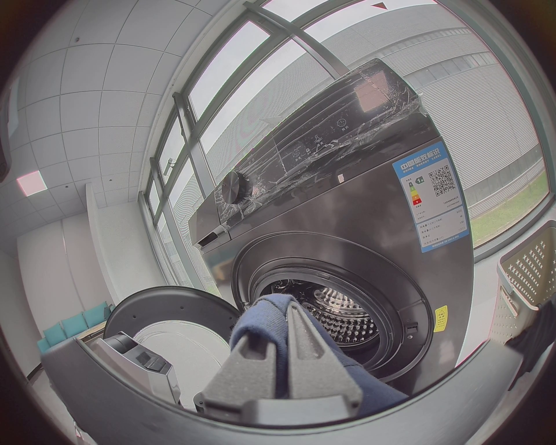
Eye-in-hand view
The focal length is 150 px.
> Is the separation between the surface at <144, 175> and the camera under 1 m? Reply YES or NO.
NO
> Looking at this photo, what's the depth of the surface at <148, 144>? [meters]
2.0 m
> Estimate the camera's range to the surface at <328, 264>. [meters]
0.2 m
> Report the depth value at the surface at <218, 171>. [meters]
1.4 m
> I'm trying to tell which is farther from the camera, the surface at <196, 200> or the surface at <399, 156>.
the surface at <196, 200>
